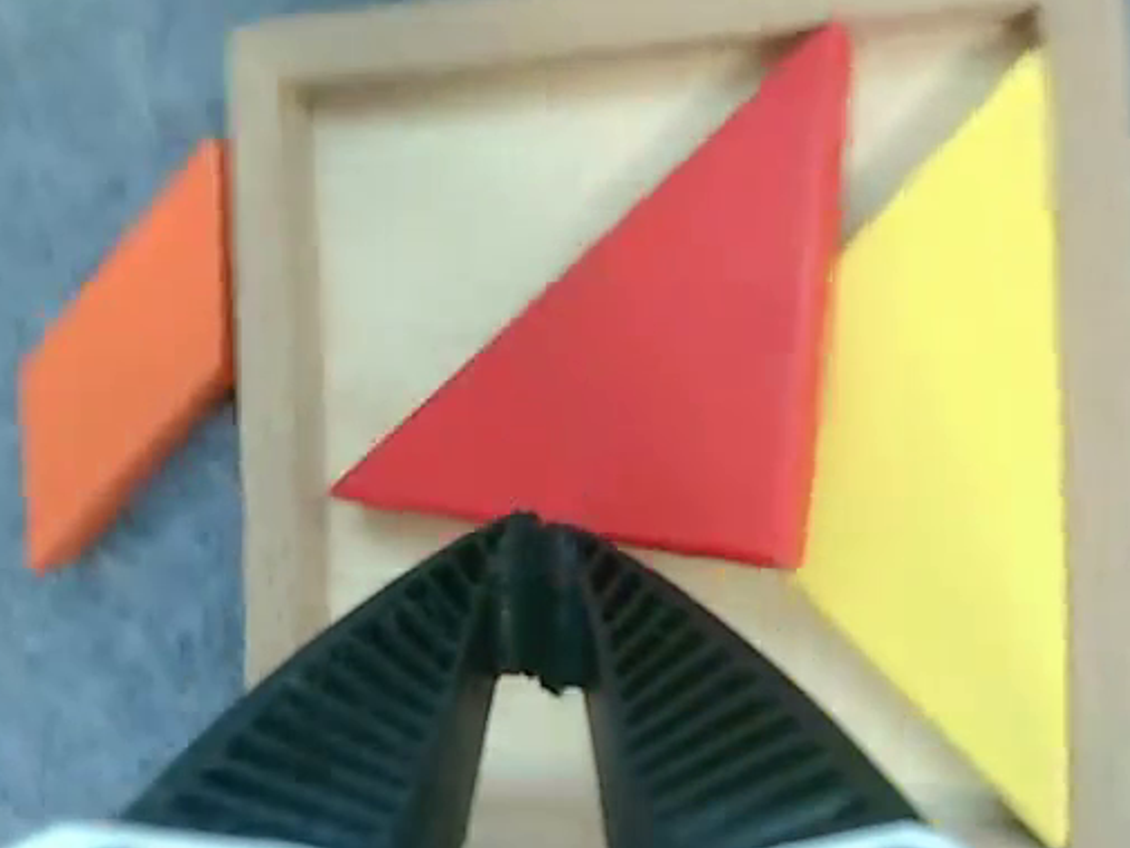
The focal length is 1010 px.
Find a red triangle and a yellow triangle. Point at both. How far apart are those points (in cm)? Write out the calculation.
Red triangle: at (652, 379), depth ≈ 13.2 cm
Yellow triangle: at (940, 486), depth ≈ 12.8 cm
Offset across the image ≈ 3.9 cm
Depth offset = 13.2 − 12.8 = 0.4 cm
Total distance = √(offset across the image² + depth offset²) = √(3.9² + 0.4²) = 3.9 cm
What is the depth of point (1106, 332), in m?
0.12
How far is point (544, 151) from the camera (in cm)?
14.5
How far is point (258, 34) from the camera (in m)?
0.15
